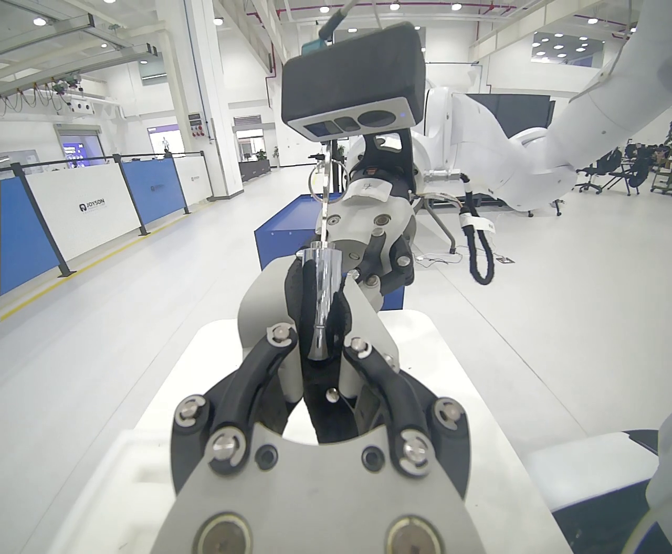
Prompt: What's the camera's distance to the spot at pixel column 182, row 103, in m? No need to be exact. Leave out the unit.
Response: 4.6

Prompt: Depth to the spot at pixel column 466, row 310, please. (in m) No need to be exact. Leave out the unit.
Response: 1.7

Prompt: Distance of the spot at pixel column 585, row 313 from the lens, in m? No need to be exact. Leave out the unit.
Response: 1.6

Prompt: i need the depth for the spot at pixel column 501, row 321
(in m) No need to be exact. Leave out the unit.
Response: 1.6

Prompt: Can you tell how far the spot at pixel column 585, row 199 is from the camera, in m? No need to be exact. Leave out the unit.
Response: 4.4

